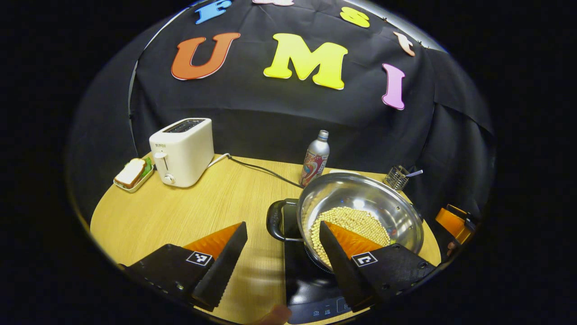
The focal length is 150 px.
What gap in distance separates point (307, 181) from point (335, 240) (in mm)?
304

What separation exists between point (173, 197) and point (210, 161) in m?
0.206

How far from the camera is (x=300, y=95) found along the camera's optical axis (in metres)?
0.515

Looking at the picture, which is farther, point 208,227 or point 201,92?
point 201,92

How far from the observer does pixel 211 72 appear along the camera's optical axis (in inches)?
16.04

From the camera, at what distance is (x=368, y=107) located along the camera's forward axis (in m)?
0.540

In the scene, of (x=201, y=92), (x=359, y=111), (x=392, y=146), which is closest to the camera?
(x=201, y=92)

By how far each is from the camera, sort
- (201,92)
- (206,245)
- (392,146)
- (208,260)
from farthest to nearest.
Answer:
(392,146) > (201,92) > (206,245) > (208,260)

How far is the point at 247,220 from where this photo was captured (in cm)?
28.3

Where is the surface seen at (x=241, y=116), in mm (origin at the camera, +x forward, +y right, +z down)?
(528, -183, -222)

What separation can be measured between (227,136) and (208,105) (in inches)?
6.86

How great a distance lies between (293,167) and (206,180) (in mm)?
291

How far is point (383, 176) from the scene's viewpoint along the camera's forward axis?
21.23 inches

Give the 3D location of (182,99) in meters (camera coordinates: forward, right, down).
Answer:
(0.433, -0.446, -0.314)

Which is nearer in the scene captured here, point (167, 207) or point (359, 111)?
point (167, 207)

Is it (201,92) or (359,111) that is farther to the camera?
(359,111)

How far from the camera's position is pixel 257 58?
0.411 m

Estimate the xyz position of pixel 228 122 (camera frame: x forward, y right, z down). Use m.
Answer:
(0.533, -0.240, -0.197)

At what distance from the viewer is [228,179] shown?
1.280ft

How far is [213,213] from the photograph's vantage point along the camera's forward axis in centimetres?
27.8

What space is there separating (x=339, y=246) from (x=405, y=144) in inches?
32.73

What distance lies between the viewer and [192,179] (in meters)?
0.324

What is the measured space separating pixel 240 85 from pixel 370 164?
0.752m
